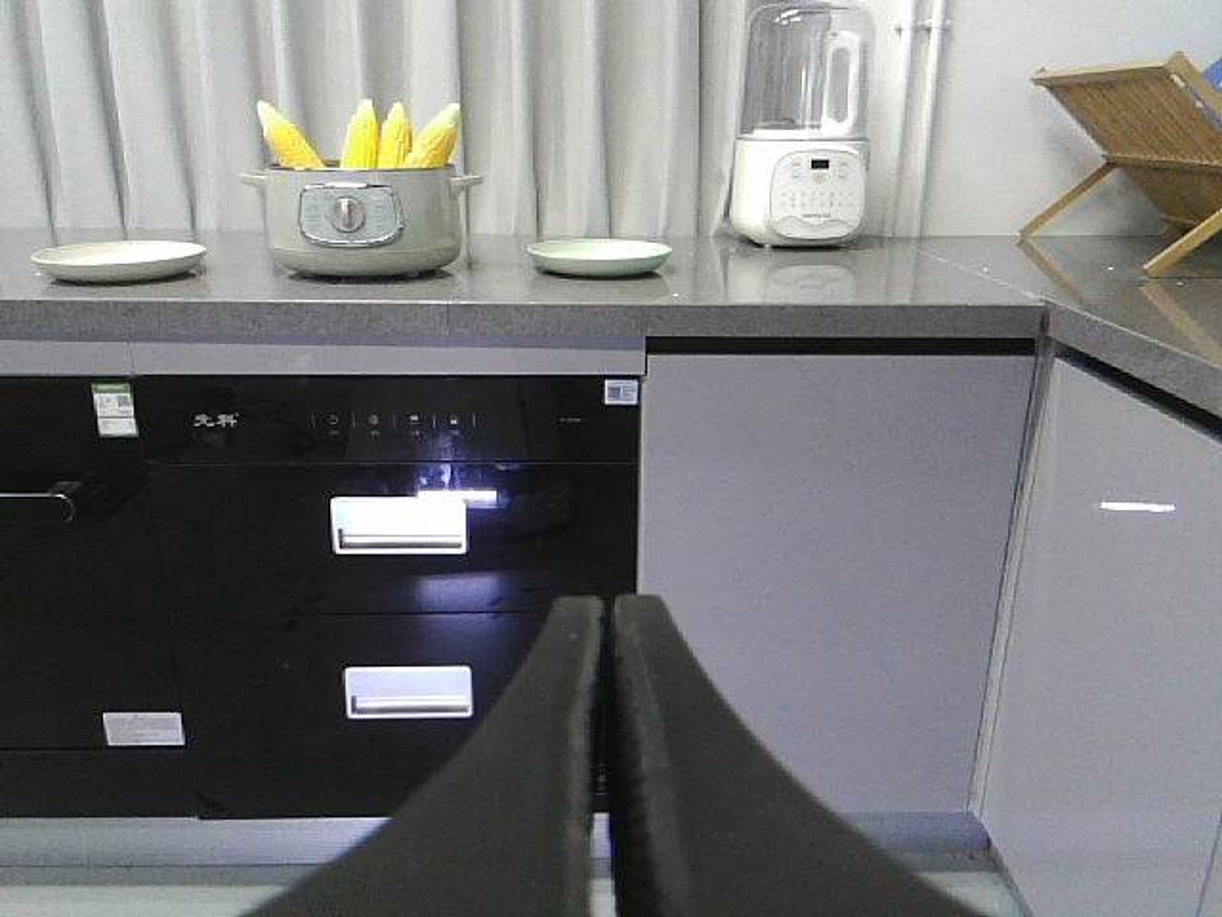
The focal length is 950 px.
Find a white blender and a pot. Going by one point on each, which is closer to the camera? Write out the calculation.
White blender: pixel (799, 148), depth ~ 143.6 cm
Pot: pixel (337, 220), depth ~ 116.9 cm
Depths: 116.9 < 143.6
Closer to the camera: pot
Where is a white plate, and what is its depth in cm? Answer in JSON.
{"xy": [134, 258], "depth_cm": 122.9}
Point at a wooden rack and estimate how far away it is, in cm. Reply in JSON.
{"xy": [1152, 113], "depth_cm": 129.5}
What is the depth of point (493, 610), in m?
1.20
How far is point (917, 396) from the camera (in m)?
1.12
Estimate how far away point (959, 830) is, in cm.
135.7
